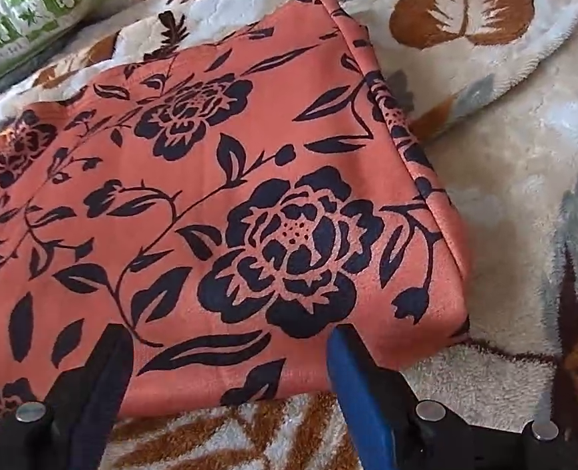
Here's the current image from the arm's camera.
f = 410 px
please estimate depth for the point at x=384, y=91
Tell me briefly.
Estimated at 0.185 m.

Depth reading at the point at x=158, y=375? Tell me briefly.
It's about 0.142 m away.

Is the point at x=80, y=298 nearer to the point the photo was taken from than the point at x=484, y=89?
Yes.

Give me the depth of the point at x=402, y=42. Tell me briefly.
That's 0.257 m.

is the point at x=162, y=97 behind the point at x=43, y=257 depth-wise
Yes.

